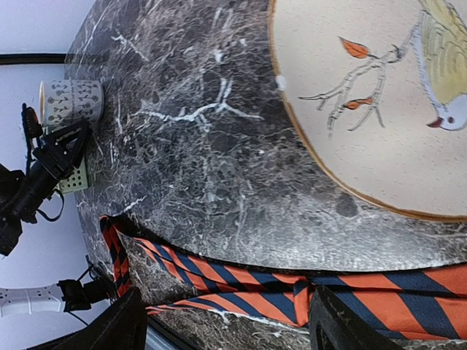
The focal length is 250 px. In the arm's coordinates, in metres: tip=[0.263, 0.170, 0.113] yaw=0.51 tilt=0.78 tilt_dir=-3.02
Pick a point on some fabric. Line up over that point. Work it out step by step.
Fabric: at (416, 304)
Spot straight below the gripper: (325, 227)
Offset right in the picture ≈ 0.080 m
Offset up in the picture ≈ -0.038 m
Picture right, in the arm's axes = (cos(yaw), sin(yaw)) = (cos(0.51), sin(0.51)) = (0.873, 0.488)
Picture up, in the arm's axes = (-sin(yaw), cos(yaw)) = (-0.488, 0.873)
Move = offset right * picture right + offset up * picture up = 0.080 * (0.873, 0.488) + (-0.038) * (-0.488, 0.873) = (0.088, 0.006) m
Target = tip + move = (0.263, 0.170) + (0.088, 0.006) = (0.351, 0.176) m
Length of the move = sqrt(0.088^2 + 0.006^2) = 0.088 m
Lined up to begin with (within 0.02 m)? 0.088 >= 0.02, so no
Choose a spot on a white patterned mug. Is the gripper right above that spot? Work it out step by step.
White patterned mug: at (68, 101)
Spot straight below the gripper: (325, 227)
Offset right in the picture ≈ -0.405 m
Offset up in the picture ≈ 0.132 m
Picture right, in the arm's axes = (cos(yaw), sin(yaw)) = (cos(0.51), sin(0.51)) = (0.873, 0.488)
Picture up, in the arm's axes = (-sin(yaw), cos(yaw)) = (-0.488, 0.873)
Move = offset right * picture right + offset up * picture up = -0.405 * (0.873, 0.488) + 0.132 * (-0.488, 0.873) = (-0.418, -0.082) m
Target = tip + move = (0.263, 0.170) + (-0.418, -0.082) = (-0.155, 0.088) m
Length of the move = sqrt((-0.418)^2 + (-0.082)^2) = 0.426 m
Lined up (within 0.02 m)? 0.426 >= 0.02, so no
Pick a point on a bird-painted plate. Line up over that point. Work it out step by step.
Bird-painted plate: at (372, 71)
Spot straight below the gripper: (325, 227)
Offset right in the picture ≈ 0.032 m
Offset up in the picture ≈ 0.106 m
Picture right, in the arm's axes = (cos(yaw), sin(yaw)) = (cos(0.51), sin(0.51)) = (0.873, 0.488)
Picture up, in the arm's axes = (-sin(yaw), cos(yaw)) = (-0.488, 0.873)
Move = offset right * picture right + offset up * picture up = 0.032 * (0.873, 0.488) + 0.106 * (-0.488, 0.873) = (-0.024, 0.108) m
Target = tip + move = (0.263, 0.170) + (-0.024, 0.108) = (0.239, 0.278) m
Length of the move = sqrt((-0.024)^2 + 0.108^2) = 0.111 m
Lined up to begin with (within 0.02 m)? 0.111 >= 0.02, so no
